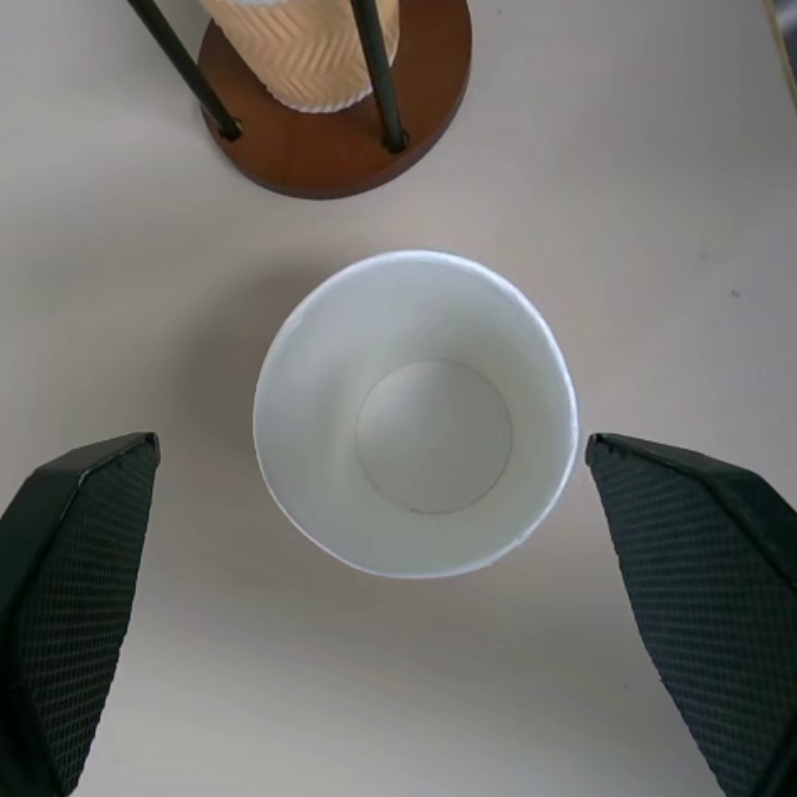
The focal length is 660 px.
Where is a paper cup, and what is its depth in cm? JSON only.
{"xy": [416, 411], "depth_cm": 23.8}
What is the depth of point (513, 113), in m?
0.239
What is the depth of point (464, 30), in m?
0.238
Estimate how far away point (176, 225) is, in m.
0.268
